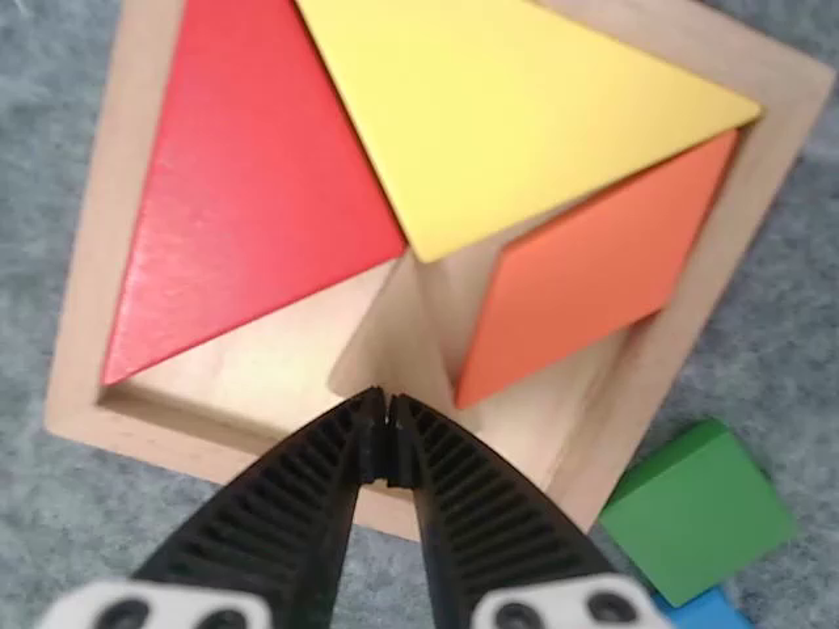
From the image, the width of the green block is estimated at 3.6 centimetres.
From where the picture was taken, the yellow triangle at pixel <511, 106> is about 10.8 centimetres away.
